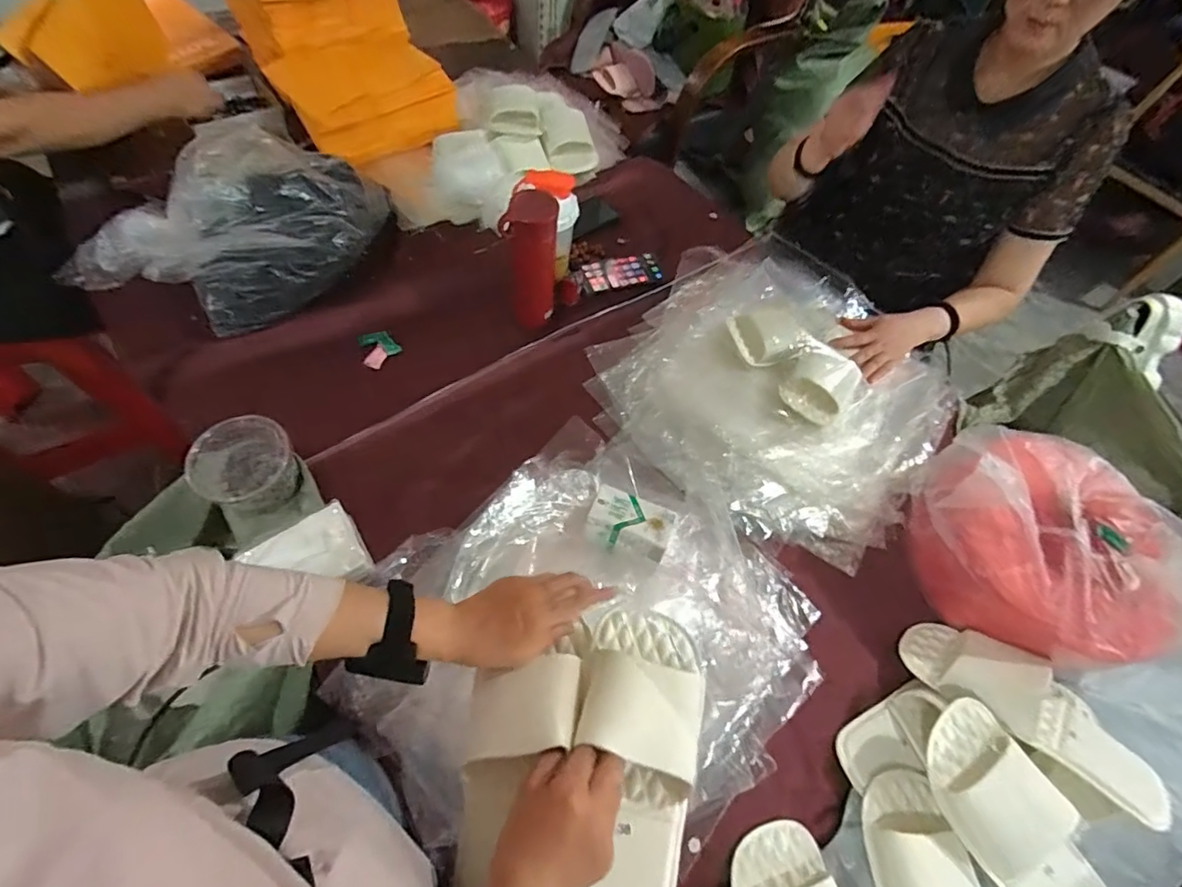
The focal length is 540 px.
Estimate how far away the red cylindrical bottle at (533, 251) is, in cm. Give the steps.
Endpoints: (531, 189), (525, 328)
Actual span ≈ 20.9 cm
Apparent span = √((531 − 525)² + (328 − 189)²) = 139 px
Depth = focal length × actual span / apparent span = 540 × 20.9 / 139 = 81.2 cm
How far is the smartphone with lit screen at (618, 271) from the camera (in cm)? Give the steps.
Endpoints: (575, 280), (659, 266)
Actual span ≈ 15.3 cm
Apparent span = √((659 − 575)² + (280 − 266)²) = 85 px
Depth = focal length × actual span / apparent span = 540 × 15.3 / 85 = 97.2 cm
